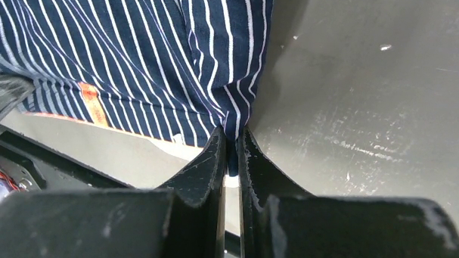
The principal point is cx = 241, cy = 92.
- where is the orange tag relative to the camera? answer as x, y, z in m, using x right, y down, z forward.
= -0.082, 0.000, 0.159
